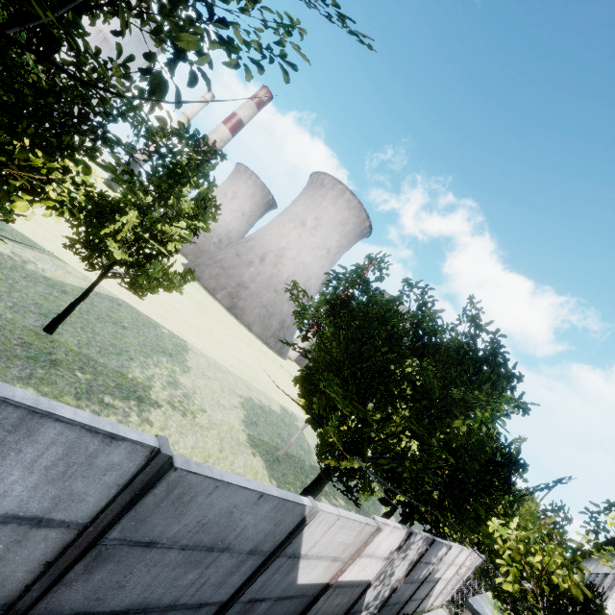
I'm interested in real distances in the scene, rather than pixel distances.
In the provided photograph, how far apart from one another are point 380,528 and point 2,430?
696 centimetres

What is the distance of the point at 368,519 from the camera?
6410 millimetres

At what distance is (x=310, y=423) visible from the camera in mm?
10414

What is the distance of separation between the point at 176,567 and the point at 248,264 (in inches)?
2897

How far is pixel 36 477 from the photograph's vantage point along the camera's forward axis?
95.5 inches

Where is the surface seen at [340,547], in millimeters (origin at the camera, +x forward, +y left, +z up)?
(5984, -645, -4666)

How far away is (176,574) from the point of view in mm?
3664

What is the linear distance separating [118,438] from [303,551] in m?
4.19

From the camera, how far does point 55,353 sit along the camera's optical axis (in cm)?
966

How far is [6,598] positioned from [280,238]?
78.8m

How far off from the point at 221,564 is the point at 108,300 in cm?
1678

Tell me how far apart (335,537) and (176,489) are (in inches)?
157

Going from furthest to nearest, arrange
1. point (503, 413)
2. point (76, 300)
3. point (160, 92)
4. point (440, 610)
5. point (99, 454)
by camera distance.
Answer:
point (76, 300) → point (503, 413) → point (440, 610) → point (160, 92) → point (99, 454)

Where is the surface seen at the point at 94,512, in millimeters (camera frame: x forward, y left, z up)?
(2840, 1966, -1895)

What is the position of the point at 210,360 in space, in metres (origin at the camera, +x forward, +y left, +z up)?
(23.41, 7.35, -4.06)

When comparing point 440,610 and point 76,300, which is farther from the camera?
point 76,300

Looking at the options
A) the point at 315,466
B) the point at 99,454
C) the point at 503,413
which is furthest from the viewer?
the point at 315,466

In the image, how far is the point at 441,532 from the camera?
15.2m

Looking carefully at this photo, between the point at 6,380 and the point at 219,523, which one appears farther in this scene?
the point at 6,380

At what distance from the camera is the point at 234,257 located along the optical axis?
76125mm

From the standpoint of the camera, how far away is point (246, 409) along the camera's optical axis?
20188 mm

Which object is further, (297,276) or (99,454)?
(297,276)

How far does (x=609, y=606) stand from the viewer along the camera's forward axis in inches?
513
